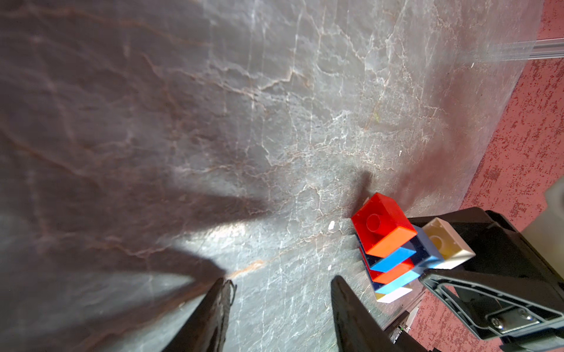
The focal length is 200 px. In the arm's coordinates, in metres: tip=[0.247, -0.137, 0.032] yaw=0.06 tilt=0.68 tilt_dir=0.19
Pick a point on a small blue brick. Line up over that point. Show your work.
Small blue brick: pixel (380, 264)
Where the gripper would land: (256, 259)
Offset right in the picture ≈ 0.093 m
Offset up in the picture ≈ -0.038 m
Picture right, in the arm's axes = (cos(yaw), sin(yaw)) = (cos(0.06), sin(0.06)) = (0.998, 0.060)
Picture up, in the arm's axes = (-sin(yaw), cos(yaw)) = (-0.060, 0.998)
Move = offset right × picture right + offset up × picture up = 0.093 × (0.998, 0.060) + (-0.038) × (-0.060, 0.998) = (0.095, -0.032) m
Target = tip + move = (0.247, -0.137) + (0.095, -0.032) = (0.342, -0.169) m
Distance to move = √(0.095² + (-0.032)²) = 0.100 m
Already lined up (within 0.02 m)? 0.100 ≥ 0.02, so no
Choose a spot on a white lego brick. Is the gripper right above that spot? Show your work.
White lego brick: pixel (384, 298)
Where the gripper would land: (256, 259)
Offset right in the picture ≈ 0.115 m
Offset up in the picture ≈ -0.089 m
Picture right, in the arm's axes = (cos(yaw), sin(yaw)) = (cos(0.06), sin(0.06)) = (0.998, 0.060)
Picture up, in the arm's axes = (-sin(yaw), cos(yaw)) = (-0.060, 0.998)
Move = offset right × picture right + offset up × picture up = 0.115 × (0.998, 0.060) + (-0.089) × (-0.060, 0.998) = (0.120, -0.082) m
Target = tip + move = (0.247, -0.137) + (0.120, -0.082) = (0.367, -0.219) m
Distance to move = √(0.120² + (-0.082)²) = 0.145 m
Lined up (within 0.02 m)? 0.145 ≥ 0.02, so no
